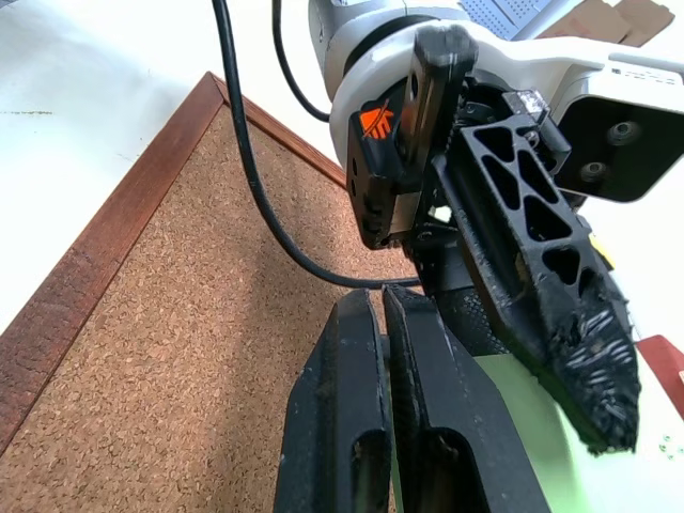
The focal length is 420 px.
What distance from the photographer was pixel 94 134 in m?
0.18

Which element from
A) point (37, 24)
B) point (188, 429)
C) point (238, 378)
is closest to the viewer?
point (188, 429)

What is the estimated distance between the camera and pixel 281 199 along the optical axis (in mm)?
242

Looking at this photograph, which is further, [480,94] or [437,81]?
[480,94]

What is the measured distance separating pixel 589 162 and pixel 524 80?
0.04 metres

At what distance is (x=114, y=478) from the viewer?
0.405ft

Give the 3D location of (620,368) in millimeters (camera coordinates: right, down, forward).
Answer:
(53, 21, 78)

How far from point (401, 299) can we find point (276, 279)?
0.430ft

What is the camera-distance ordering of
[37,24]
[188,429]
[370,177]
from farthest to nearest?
[37,24], [188,429], [370,177]

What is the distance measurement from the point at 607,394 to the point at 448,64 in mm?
70

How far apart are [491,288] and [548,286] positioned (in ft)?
0.04

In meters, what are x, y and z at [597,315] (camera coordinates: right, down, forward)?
(0.051, 0.011, 0.081)

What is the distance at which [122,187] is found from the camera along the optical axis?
174 millimetres

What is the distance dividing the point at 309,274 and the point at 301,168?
0.08 m

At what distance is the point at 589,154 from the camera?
130 millimetres

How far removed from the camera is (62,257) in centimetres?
14.4

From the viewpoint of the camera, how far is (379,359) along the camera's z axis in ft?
0.23

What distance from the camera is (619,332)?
0.262 ft

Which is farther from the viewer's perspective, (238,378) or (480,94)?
(238,378)

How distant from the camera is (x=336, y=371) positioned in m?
0.07

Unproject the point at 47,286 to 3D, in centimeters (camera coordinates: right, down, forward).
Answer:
(-9.5, 1.0, 13.6)

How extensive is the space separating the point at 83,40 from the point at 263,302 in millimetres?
161

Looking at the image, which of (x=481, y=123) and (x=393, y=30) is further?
(x=393, y=30)
